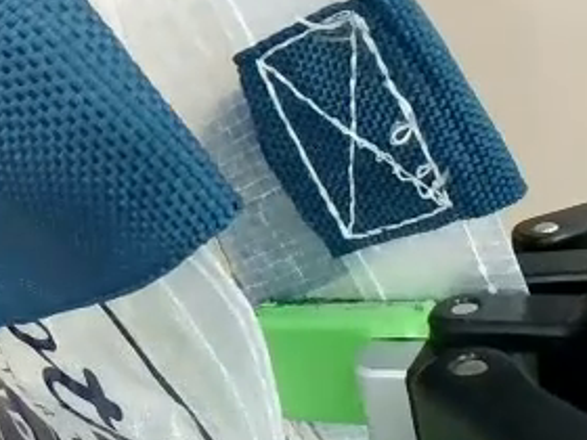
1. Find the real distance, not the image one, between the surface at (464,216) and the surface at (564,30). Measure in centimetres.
44.4 cm
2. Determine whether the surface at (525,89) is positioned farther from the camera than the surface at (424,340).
Yes
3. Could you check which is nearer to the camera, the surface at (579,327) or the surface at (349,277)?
The surface at (579,327)
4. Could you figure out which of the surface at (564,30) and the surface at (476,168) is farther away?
The surface at (564,30)
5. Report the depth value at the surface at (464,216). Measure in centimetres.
12.8 cm
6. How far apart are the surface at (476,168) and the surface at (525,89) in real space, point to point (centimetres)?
39.8 cm
